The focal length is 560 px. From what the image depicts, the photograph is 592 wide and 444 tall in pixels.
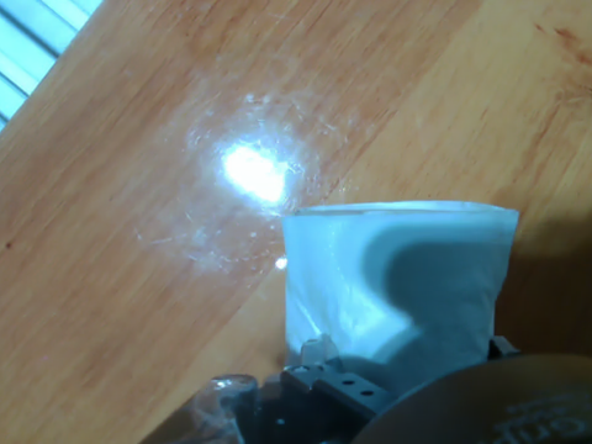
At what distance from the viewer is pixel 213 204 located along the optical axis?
31.0cm

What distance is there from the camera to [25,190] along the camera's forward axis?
314mm

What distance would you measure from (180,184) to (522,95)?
0.193 metres

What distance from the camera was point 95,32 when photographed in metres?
0.312

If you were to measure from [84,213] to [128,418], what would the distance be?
11.7 cm

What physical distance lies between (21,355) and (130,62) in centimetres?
17.4

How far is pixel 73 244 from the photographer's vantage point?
1.027 feet

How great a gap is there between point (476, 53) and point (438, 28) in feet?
0.081

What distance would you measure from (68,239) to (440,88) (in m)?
0.222

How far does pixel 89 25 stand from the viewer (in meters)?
0.312

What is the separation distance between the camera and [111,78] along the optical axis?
312mm

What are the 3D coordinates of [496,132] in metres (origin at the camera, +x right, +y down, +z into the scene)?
(0.109, -0.049, 0.304)

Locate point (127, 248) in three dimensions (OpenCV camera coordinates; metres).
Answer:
(-0.094, 0.015, 0.312)

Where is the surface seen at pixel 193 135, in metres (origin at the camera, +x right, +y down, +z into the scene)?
(-0.057, -0.048, 0.310)

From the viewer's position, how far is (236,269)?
1.017 ft

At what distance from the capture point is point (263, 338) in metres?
0.309

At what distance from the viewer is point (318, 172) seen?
30.8cm

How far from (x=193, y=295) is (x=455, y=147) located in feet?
0.545
